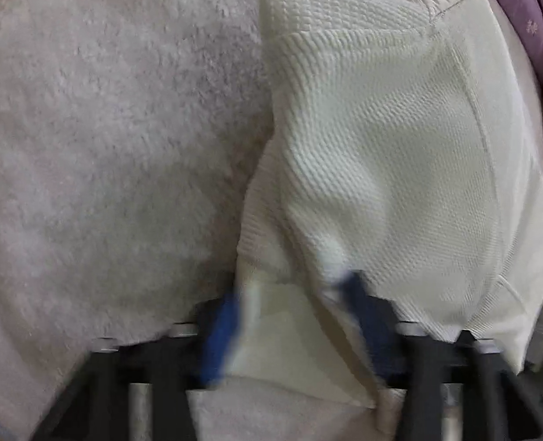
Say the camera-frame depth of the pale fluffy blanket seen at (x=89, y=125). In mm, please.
96 mm
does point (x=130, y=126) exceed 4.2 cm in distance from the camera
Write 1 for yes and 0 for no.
1
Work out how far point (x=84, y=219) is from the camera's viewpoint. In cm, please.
10.0 cm
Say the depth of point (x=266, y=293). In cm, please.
11.8 cm
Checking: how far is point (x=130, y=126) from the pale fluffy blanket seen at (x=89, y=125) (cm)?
2.1 cm
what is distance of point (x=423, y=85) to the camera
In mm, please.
110 mm
